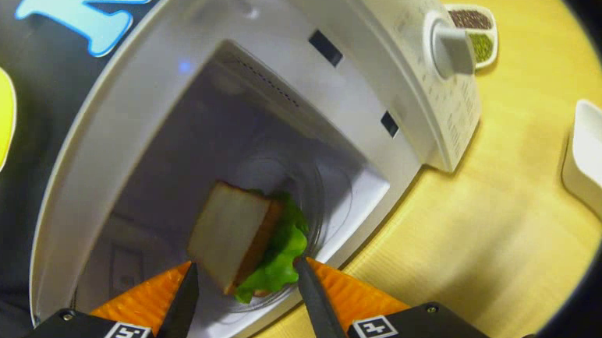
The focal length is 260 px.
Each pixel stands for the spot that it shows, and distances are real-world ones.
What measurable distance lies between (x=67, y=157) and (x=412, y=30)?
165 millimetres

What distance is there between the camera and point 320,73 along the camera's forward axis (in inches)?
4.35

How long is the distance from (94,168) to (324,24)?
121mm

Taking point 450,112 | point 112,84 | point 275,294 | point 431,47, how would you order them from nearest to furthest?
point 112,84 < point 431,47 < point 450,112 < point 275,294

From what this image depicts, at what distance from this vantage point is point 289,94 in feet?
0.40

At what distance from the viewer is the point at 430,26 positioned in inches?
3.99

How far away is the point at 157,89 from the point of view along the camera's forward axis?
0.08 m

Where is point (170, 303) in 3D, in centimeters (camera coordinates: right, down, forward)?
(-5.3, 6.9, 8.4)

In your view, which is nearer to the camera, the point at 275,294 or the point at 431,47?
the point at 431,47

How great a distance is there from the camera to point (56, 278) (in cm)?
7.8

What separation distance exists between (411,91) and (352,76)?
0.03 metres

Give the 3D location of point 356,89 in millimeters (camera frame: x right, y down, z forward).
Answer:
(32, -48, 129)

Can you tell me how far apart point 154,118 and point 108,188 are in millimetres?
40

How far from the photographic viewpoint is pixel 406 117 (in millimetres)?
150

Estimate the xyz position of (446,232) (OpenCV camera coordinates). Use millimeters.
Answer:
(139, 65, 198)

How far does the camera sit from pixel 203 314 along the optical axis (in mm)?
240

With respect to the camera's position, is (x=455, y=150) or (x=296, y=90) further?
(x=455, y=150)

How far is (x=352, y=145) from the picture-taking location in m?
0.15

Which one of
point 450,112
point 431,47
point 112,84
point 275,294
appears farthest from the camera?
point 275,294

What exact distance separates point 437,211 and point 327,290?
160mm

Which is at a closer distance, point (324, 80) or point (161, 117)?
point (161, 117)

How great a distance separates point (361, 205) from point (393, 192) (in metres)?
0.03

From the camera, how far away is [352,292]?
104mm
